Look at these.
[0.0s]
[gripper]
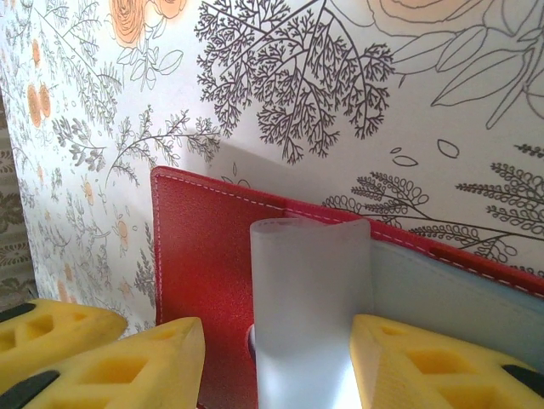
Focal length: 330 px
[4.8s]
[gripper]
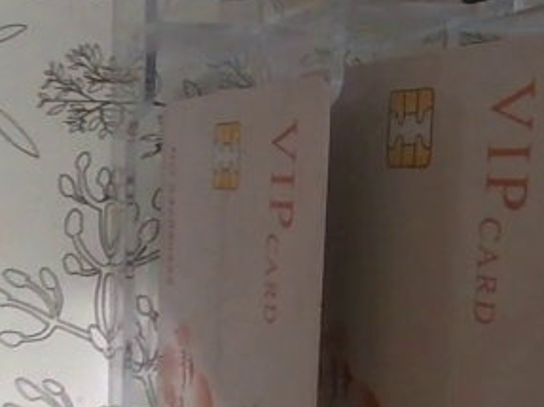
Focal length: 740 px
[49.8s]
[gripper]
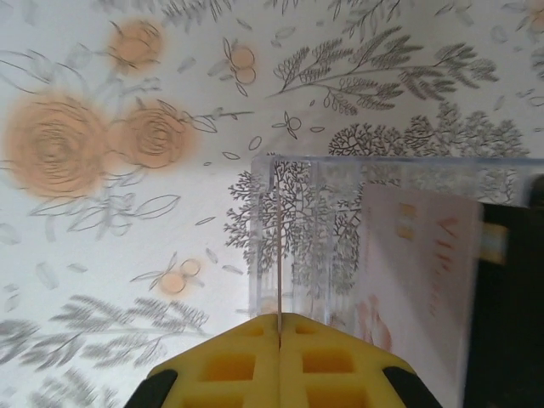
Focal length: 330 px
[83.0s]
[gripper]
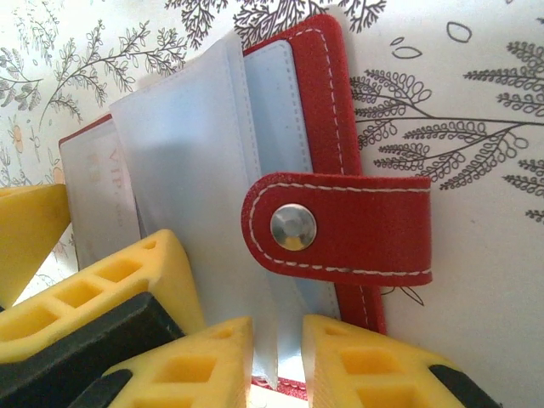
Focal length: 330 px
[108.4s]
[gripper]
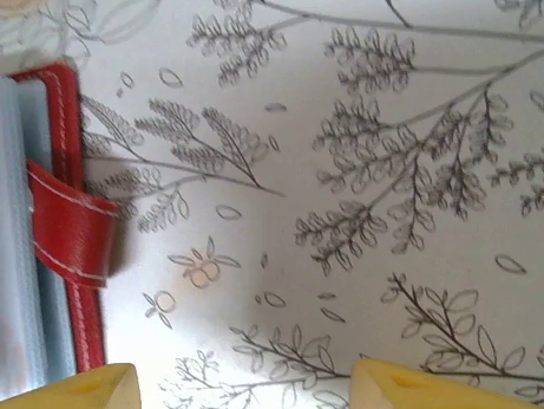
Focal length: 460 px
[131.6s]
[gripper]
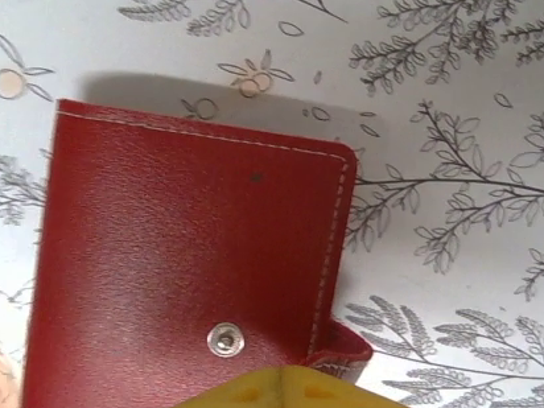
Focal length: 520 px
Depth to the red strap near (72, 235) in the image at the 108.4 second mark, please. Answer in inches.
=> 4.3
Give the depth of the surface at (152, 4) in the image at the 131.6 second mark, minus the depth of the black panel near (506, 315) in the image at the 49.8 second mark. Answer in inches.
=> 1.6
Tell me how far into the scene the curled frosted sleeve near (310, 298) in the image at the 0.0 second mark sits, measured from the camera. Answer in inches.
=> 3.4
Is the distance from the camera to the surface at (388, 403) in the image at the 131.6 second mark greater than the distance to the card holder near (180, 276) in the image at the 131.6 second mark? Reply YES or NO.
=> NO
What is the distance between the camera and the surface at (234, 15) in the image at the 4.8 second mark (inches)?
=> 6.0
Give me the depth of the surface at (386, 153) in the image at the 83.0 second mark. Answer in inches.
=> 3.1
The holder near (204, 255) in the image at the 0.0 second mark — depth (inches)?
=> 4.9
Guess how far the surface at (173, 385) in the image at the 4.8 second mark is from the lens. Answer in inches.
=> 5.2
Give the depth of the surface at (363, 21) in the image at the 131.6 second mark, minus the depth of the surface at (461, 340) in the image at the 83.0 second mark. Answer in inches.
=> 2.4
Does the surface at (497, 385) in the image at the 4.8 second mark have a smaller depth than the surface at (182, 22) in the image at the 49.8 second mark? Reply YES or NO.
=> YES
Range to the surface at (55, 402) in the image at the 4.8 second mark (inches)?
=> 5.9
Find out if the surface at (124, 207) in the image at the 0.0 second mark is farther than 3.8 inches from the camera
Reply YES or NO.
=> YES
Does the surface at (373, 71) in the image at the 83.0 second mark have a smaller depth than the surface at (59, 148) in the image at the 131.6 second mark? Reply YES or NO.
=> YES
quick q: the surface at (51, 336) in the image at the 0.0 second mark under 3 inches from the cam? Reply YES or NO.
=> NO
